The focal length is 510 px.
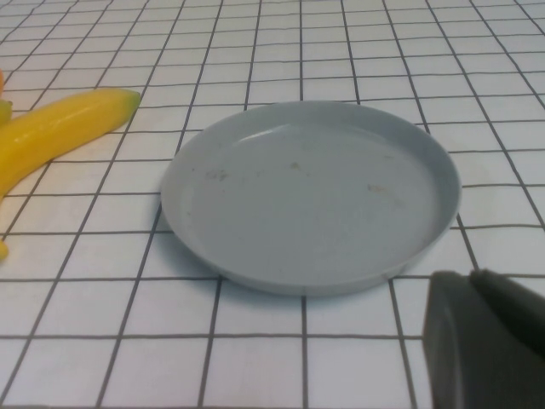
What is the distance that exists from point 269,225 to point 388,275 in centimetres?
8.4

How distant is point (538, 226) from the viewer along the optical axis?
12.34 inches

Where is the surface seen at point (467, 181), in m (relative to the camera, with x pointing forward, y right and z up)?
(0.349, 0.133, 0.023)

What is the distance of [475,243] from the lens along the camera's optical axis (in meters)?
0.31

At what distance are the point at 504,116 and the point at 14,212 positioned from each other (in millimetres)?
367

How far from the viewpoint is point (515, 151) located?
37.0cm

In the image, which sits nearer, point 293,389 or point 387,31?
point 293,389

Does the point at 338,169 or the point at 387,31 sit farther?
the point at 387,31

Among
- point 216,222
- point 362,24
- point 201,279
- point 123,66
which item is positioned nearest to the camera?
point 201,279

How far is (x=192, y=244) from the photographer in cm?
30.6

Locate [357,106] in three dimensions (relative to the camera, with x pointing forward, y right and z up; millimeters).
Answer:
(396, 66, 84)

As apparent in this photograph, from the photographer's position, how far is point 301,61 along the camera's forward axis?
1.633 feet

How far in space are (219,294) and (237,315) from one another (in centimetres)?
1.9

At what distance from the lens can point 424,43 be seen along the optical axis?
51.1cm

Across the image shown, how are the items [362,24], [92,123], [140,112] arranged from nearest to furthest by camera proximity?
1. [92,123]
2. [140,112]
3. [362,24]

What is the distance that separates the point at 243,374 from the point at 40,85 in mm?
376

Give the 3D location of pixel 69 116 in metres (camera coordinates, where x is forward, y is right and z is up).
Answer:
(0.389, -0.150, 0.074)

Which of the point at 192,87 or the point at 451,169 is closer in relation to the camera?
the point at 451,169

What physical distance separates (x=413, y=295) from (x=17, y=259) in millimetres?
236

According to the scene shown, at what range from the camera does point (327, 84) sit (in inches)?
18.12

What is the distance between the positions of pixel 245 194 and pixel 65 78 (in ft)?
0.87

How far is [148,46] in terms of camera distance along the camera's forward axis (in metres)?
0.55

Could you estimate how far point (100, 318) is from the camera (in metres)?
0.28
